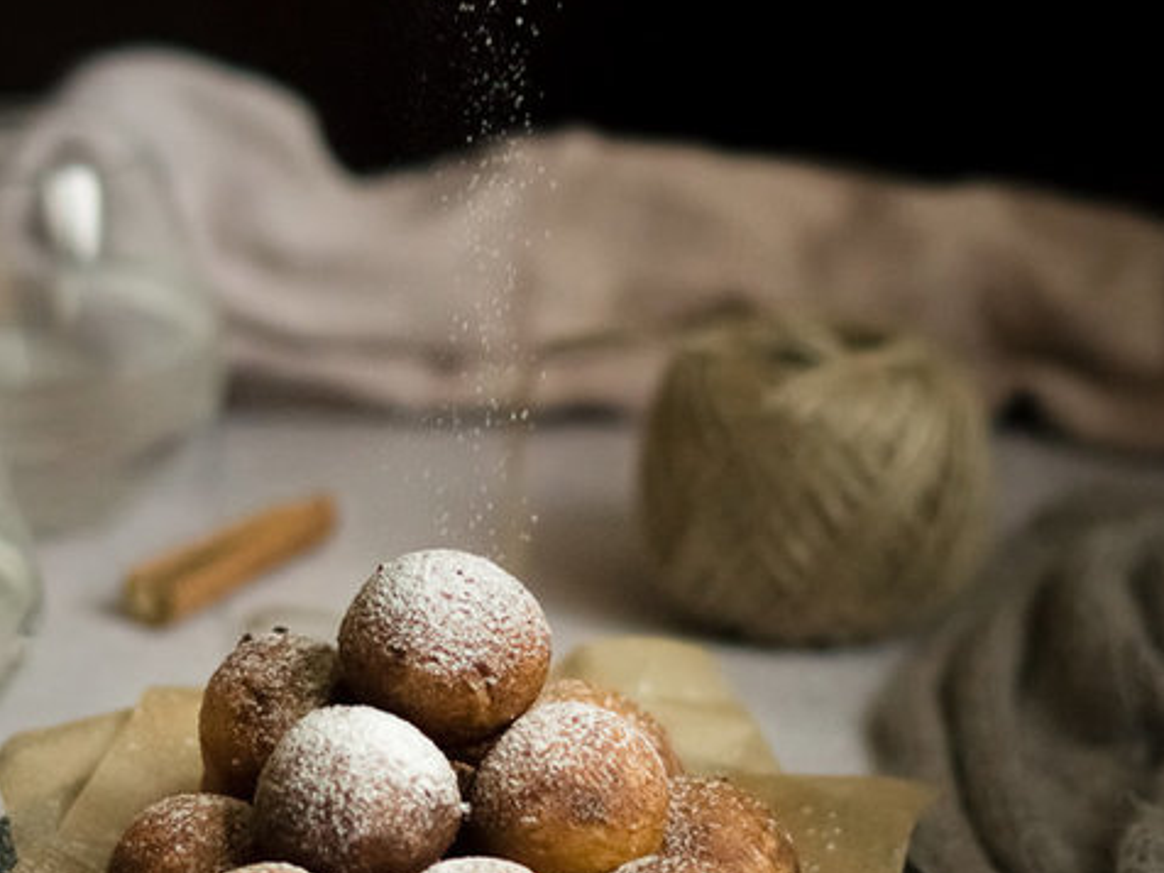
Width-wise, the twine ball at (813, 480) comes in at 3 inches.
